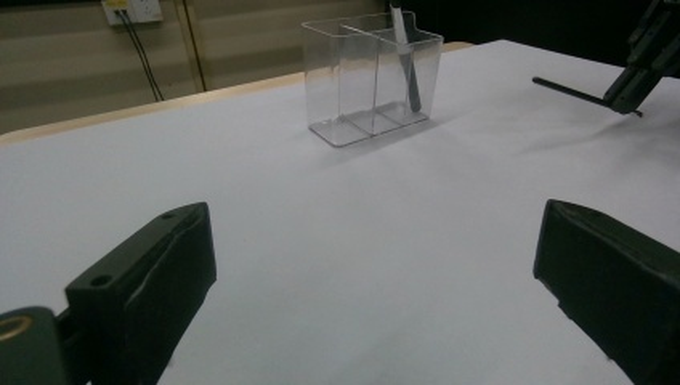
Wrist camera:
Nearer to camera: the spot at <337, 302>, or the held pen near <570, 90>?
the spot at <337, 302>
Nearer to camera: the box near <361, 79>, or the spot at <563, 61>?
the box near <361, 79>
Nearer to camera: the spot at <228, 116>, or the spot at <570, 69>?
the spot at <228, 116>
Nearer to camera: the spot at <445, 217>, or the spot at <239, 283>?
the spot at <239, 283>
How much distance separates the camera from the spot at <177, 175>? No need to be exact.
29cm
Please compute the straight-line distance between the held pen near <570, 90> and the box near <361, 79>. No need to be exact.
26cm
